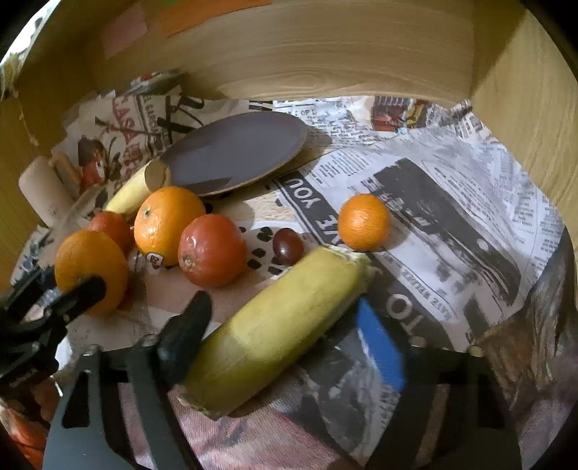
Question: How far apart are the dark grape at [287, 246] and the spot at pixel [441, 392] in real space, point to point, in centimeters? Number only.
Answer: 13.1

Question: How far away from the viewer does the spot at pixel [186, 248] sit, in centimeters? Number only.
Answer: 12.6

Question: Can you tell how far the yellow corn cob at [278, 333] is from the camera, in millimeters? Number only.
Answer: 89

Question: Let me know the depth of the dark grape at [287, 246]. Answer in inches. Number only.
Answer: 5.7

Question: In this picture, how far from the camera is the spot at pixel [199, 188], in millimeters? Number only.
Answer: 211

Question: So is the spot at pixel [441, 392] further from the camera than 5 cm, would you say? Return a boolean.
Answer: True

